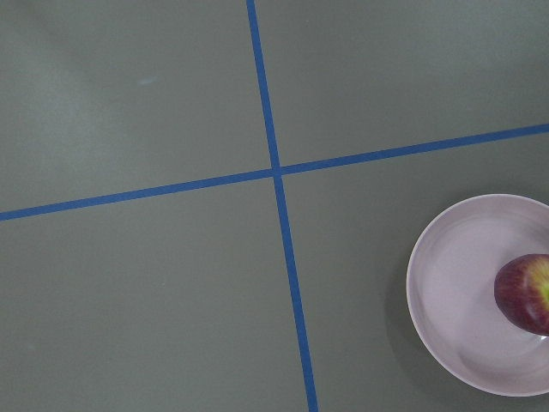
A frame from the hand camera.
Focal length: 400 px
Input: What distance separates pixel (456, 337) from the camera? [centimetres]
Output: 41.7
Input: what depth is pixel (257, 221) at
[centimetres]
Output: 46.1
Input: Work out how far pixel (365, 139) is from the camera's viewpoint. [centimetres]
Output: 46.8
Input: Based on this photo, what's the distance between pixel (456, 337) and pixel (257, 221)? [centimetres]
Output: 24.7
